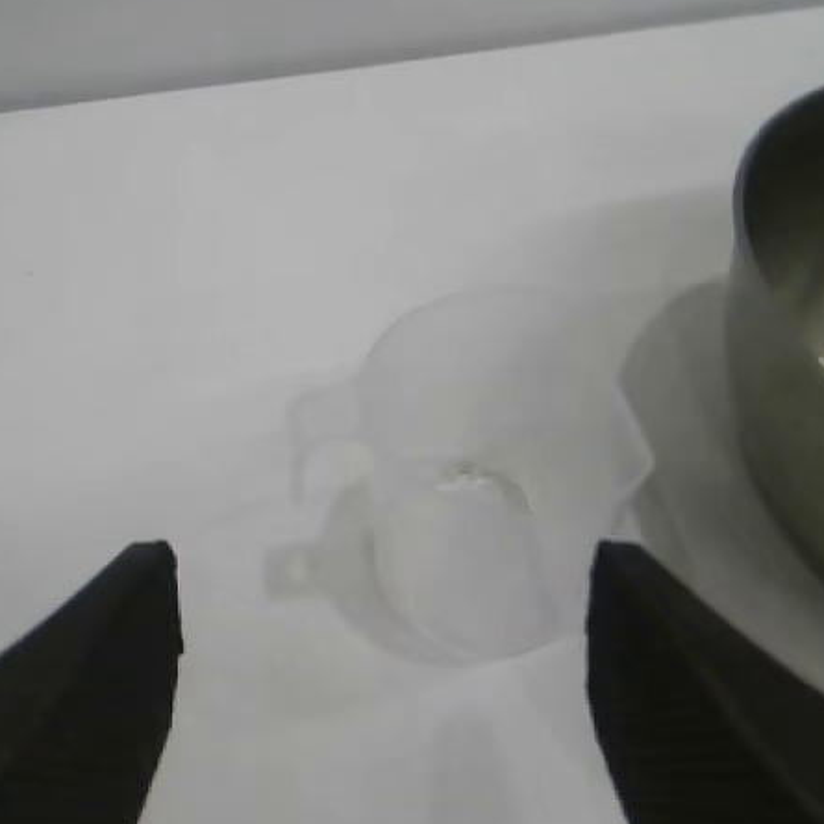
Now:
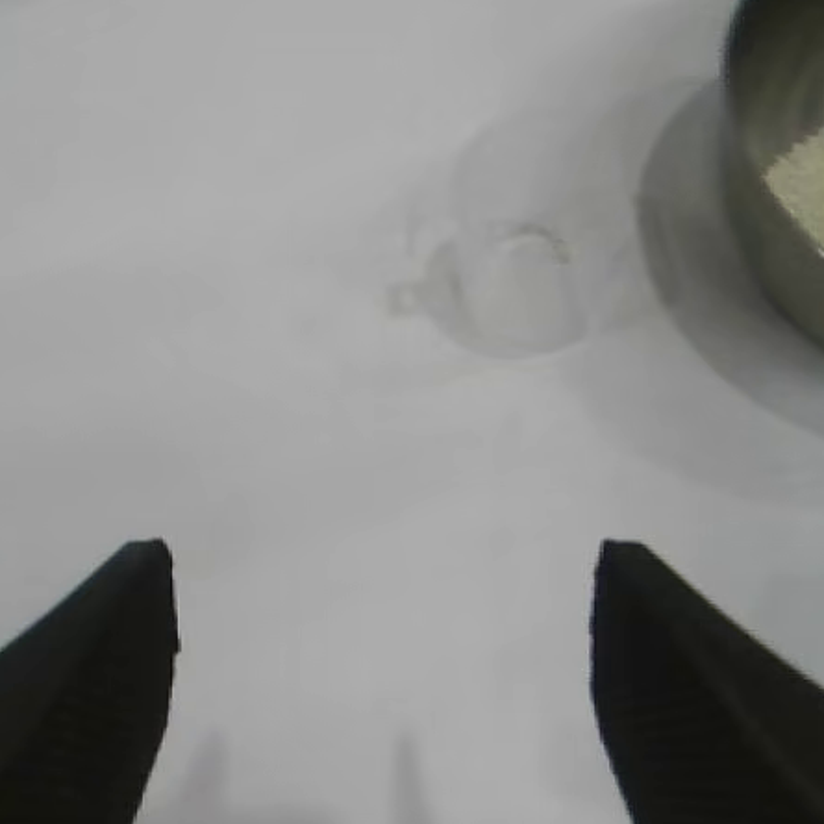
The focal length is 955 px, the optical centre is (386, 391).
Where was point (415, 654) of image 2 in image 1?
out of view
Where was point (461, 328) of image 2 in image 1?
[383, 619]
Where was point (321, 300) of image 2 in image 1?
hidden
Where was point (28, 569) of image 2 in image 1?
out of view
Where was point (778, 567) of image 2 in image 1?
out of view
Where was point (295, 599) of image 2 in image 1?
out of view
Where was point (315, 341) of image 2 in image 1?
hidden
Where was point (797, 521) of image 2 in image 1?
out of view
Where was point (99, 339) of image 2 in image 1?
out of view
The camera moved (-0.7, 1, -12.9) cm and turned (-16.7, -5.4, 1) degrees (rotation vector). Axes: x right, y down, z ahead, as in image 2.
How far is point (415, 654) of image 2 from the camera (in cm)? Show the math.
Match in image 1: out of view, so can't triangulate
Depth by eye ~ 34.3 cm
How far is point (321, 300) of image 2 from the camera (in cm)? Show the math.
Match in image 1: hidden, so can't triangulate
Depth by eye ~ 40.6 cm
